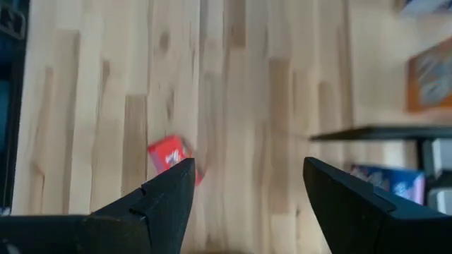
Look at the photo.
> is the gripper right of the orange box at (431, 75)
No.
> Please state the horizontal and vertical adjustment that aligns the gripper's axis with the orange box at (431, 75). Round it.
Right 8 inches, up 1 inch.
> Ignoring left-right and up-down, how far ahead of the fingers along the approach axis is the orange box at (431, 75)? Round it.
6 inches.
